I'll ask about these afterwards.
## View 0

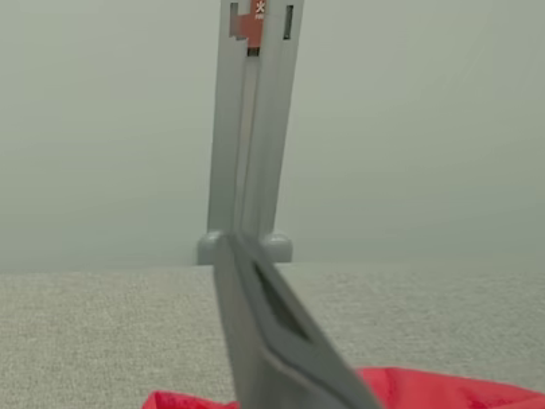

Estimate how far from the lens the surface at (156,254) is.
Roughly 77.6 cm
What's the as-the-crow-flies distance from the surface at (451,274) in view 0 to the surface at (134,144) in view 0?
Roughly 36.0 cm
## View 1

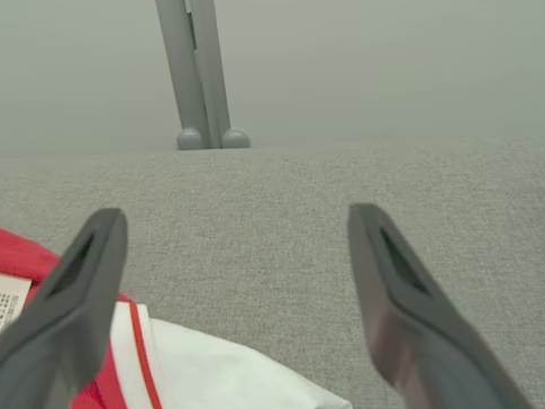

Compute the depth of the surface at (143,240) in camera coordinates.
Roughly 37.1 cm
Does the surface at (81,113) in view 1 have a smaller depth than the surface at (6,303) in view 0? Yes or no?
No
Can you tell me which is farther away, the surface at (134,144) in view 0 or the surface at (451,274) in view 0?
The surface at (134,144) in view 0
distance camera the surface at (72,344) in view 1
Roughly 8.3 cm
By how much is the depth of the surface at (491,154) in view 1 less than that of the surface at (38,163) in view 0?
24.7 cm
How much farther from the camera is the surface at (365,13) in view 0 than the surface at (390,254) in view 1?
62.4 cm
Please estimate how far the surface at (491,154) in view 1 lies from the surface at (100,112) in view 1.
Roughly 56.3 cm
